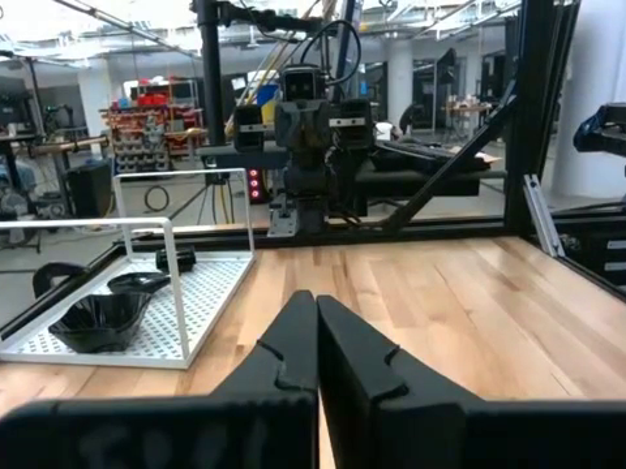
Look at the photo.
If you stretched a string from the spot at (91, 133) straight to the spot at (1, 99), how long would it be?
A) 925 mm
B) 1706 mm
A) 925 mm
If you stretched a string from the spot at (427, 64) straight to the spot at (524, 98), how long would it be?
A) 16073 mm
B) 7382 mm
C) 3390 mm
C) 3390 mm
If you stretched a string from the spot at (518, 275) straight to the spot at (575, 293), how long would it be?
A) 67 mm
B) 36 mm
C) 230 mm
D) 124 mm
A) 67 mm
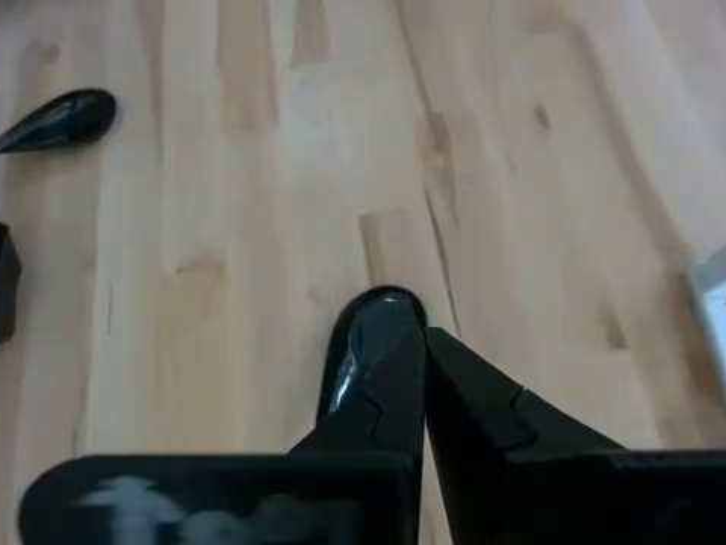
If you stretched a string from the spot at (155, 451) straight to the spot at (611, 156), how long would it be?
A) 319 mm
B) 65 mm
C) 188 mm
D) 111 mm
A) 319 mm
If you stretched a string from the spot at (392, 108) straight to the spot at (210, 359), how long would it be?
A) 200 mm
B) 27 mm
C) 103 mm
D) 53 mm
A) 200 mm
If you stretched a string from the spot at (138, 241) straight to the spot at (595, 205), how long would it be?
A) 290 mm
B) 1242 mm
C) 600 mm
A) 290 mm
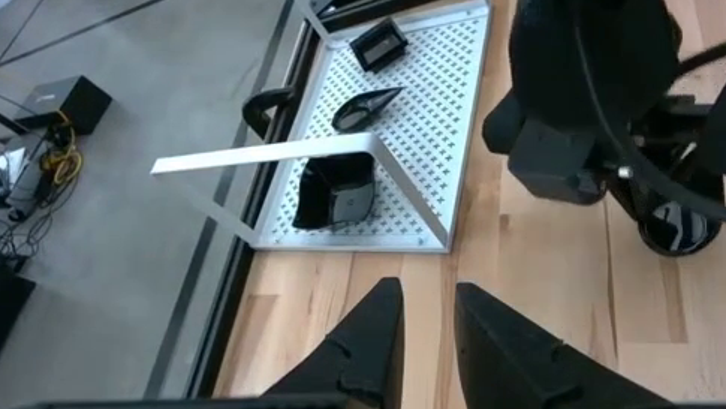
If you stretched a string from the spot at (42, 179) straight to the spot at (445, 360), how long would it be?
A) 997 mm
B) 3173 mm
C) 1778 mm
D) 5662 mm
B) 3173 mm
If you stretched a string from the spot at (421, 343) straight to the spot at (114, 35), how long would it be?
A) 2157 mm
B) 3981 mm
B) 3981 mm
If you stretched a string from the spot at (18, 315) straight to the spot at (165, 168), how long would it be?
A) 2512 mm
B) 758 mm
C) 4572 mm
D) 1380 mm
A) 2512 mm
